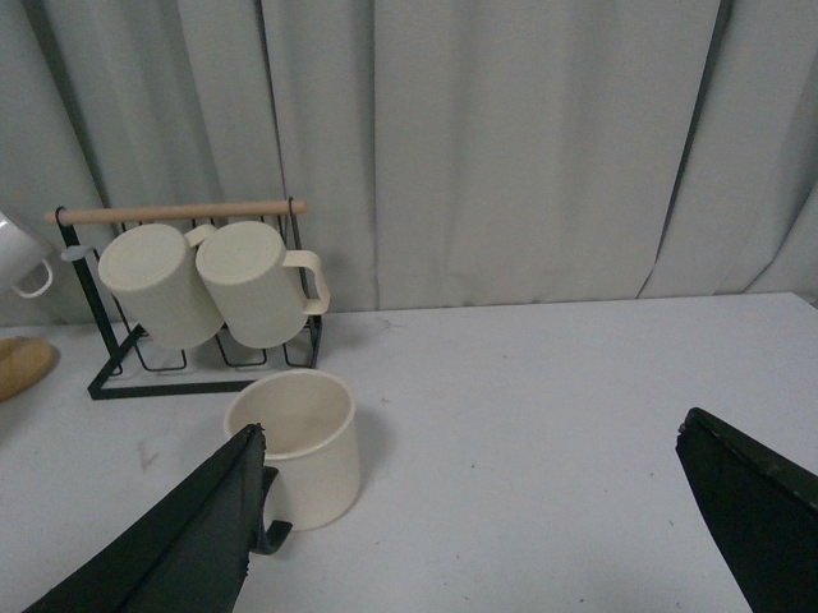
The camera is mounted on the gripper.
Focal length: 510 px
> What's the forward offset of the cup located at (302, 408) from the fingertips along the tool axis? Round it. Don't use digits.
twenty-five centimetres
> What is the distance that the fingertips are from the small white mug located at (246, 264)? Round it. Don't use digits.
thirty-six centimetres
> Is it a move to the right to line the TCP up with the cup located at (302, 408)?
no
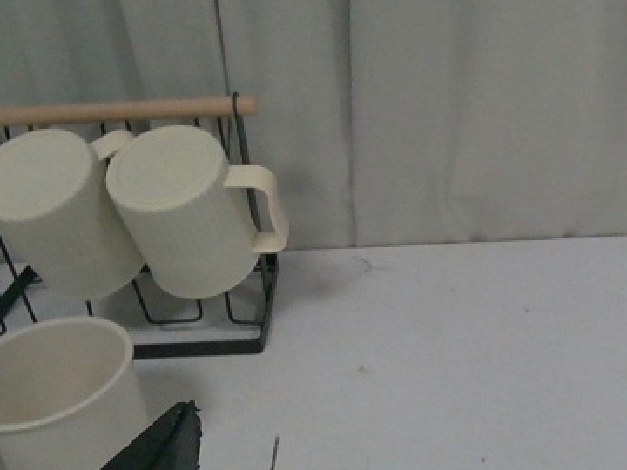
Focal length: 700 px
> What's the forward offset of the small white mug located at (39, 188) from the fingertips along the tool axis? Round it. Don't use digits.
thirty-one centimetres
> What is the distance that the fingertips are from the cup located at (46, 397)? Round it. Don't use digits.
forty centimetres
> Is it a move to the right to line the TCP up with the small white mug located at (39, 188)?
no
